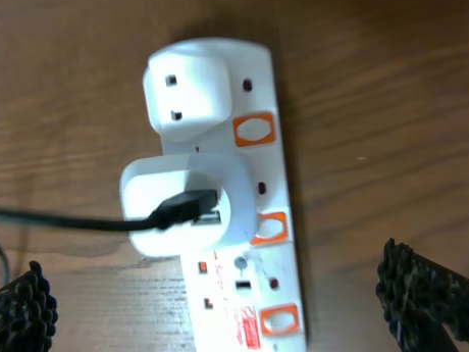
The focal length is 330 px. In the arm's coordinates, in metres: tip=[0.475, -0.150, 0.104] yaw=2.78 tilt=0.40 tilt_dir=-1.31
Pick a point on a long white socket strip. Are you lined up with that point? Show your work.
Long white socket strip: at (242, 281)
Spot straight below the gripper: (234, 232)
Gap right in the image ≈ -0.001 m
Gap up in the image ≈ -0.038 m
Image right, in the arm's axes = (cos(yaw), sin(yaw)) = (cos(2.78), sin(2.78)) = (-0.935, 0.354)
Image up, in the arm's axes = (-sin(yaw), cos(yaw)) = (-0.354, -0.935)
Move = gap right * image right + gap up * image up = -0.001 * (-0.935, 0.354) + (-0.038) * (-0.354, -0.935) = (0.014, 0.035) m
Goal = tip + move = (0.475, -0.150) + (0.014, 0.035) = (0.489, -0.115) m
Length of the move = sqrt(0.014^2 + 0.035^2) = 0.038 m
Lined up (within 0.02 m)? 0.038 >= 0.02, so no
